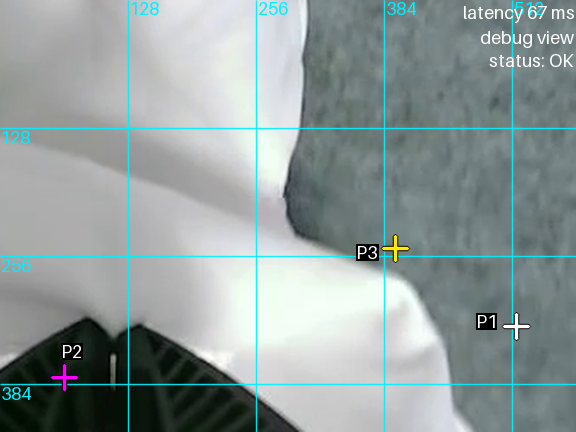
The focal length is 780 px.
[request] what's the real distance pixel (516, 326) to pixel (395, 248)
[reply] 3.3 cm.
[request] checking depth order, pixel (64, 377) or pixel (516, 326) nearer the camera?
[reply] Pixel (64, 377).
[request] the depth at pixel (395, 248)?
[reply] 18.8 cm.
